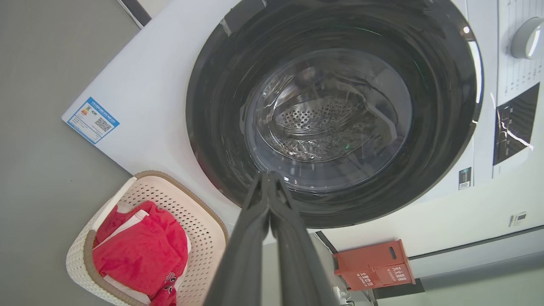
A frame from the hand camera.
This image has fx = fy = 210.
[request] Not the pixel distance, the real one: how far is the red box near (374,268) from the spot at pixel (213,256)?
(a) 34.2 inches
(b) 213.7 inches
(c) 63.1 inches
(d) 116.1 inches
[reply] c
[request] Can you tell how far the spot at pixel (213,256) is from the camera?
(a) 31.5 inches
(b) 21.2 inches
[reply] b
[request] Compute the depth of the basket near (187,212) in camera coordinates.
(a) 9.9 inches
(b) 21.1 inches
(c) 44.9 inches
(d) 4.6 inches
[reply] b
